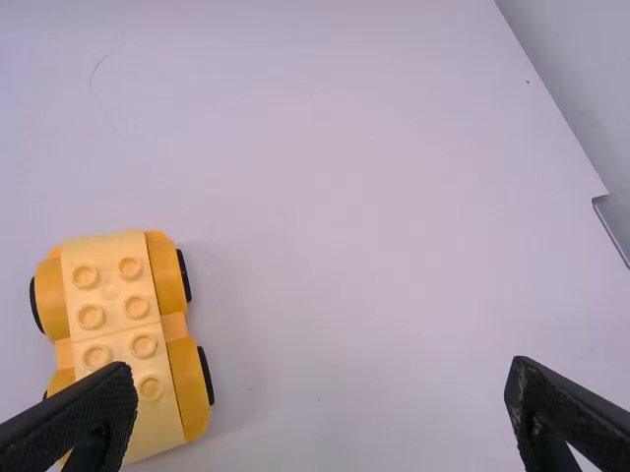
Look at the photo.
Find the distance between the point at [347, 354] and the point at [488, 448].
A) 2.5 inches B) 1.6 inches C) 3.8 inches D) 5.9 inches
C) 3.8 inches
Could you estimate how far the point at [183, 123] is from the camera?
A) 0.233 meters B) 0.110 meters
A) 0.233 meters
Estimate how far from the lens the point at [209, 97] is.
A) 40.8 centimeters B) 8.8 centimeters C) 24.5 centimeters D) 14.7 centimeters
C) 24.5 centimeters
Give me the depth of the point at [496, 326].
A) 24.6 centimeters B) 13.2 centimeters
A) 24.6 centimeters
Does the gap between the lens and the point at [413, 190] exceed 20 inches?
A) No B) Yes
A) No
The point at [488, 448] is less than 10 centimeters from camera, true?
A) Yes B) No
B) No
